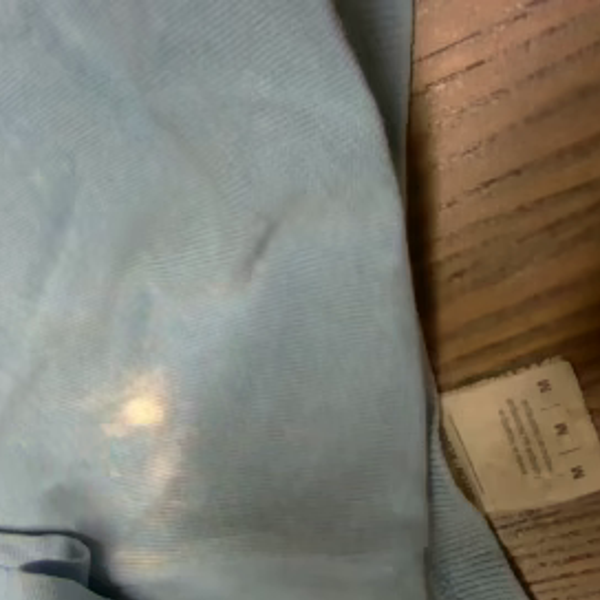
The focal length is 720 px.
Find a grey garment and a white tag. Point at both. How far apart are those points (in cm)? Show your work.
Grey garment: at (58, 327), depth: about 15.7 cm
White tag: at (519, 426), depth: about 13.3 cm
Gap across the image: about 9.4 cm
Depth gap = 15.7 - 13.3 = 2.4 cm
Distance = sqrt(gap across the image^2 + depth gap^2) = sqrt(9.4^2 + 2.4^2) = 9.7 cm
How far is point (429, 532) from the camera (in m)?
0.14
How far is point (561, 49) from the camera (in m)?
0.11
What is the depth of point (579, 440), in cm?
13.0
